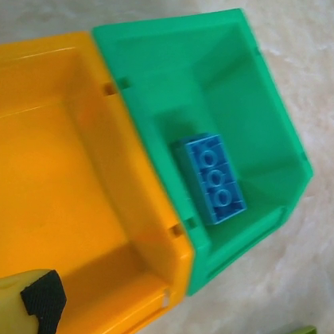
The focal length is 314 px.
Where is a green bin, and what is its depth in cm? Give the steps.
Location: (266, 115)
Edge pixels: (172, 18), (255, 244)
Size in the image = sqrt((255 - 172)**2 + (244 - 18)**2) = 241 px
Real size ~ 18.2 cm
Distance = focal length * real size / size in the image = 314 * 18.2 / 241 = 23.7 cm
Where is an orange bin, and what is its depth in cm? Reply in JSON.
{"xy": [36, 180], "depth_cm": 21.3}
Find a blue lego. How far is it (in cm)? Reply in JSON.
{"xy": [211, 178], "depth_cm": 24.5}
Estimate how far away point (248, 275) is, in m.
0.297
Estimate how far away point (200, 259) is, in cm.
19.5
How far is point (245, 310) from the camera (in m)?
0.289
